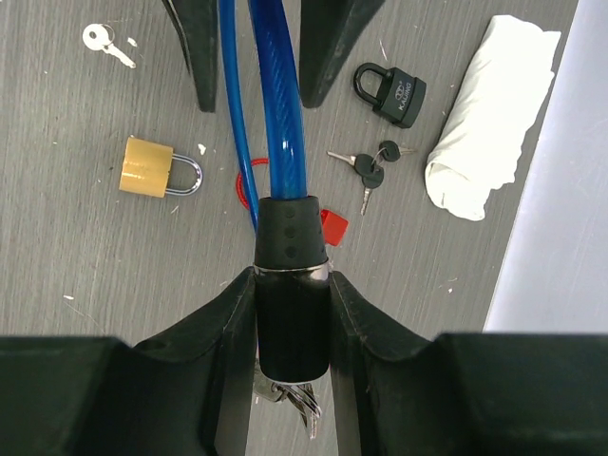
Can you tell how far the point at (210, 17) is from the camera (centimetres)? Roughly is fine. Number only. 10
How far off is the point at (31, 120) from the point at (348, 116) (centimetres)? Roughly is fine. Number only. 31
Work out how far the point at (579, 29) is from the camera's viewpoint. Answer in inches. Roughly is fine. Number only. 22
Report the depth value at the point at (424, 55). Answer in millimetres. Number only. 457
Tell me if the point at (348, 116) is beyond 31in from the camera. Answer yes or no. no
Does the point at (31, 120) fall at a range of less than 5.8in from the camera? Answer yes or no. no
